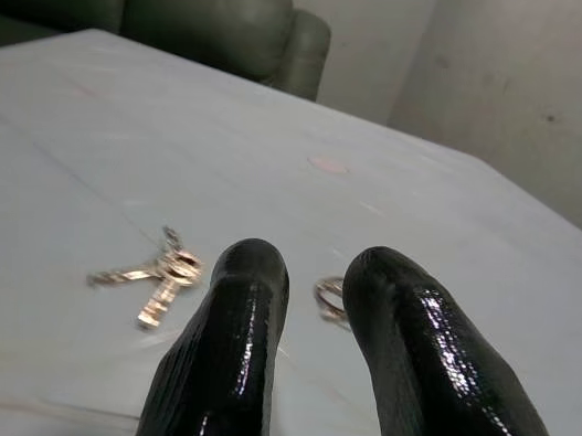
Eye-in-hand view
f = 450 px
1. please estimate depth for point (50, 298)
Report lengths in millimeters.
About 190 millimeters.
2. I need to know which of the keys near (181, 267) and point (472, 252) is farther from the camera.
I think point (472, 252).
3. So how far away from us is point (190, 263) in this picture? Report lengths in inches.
The depth is 9.7 inches.
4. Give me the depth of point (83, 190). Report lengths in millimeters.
Roughly 282 millimeters from the viewpoint.
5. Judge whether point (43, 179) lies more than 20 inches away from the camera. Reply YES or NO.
NO
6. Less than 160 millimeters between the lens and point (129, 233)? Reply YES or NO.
NO
